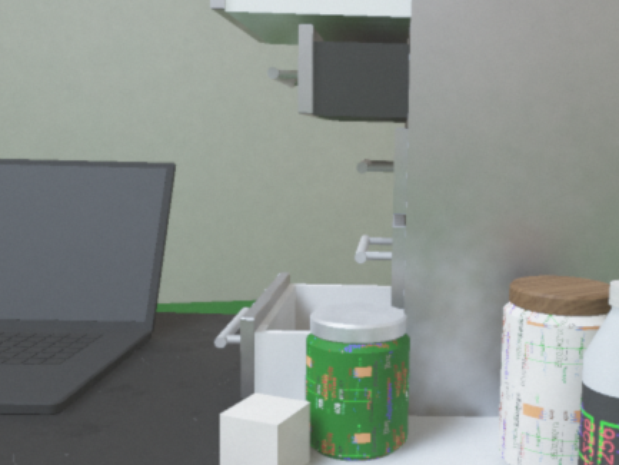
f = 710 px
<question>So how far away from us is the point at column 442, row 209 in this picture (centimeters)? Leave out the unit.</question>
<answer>60.4</answer>
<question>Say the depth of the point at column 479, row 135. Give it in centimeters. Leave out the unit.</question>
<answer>59.1</answer>
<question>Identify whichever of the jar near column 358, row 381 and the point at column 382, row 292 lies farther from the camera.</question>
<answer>point at column 382, row 292</answer>
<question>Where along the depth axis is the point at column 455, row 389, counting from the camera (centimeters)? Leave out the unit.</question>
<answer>62.3</answer>
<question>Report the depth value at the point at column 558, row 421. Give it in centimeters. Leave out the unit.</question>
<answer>48.8</answer>
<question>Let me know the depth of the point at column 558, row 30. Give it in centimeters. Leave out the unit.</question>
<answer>57.2</answer>
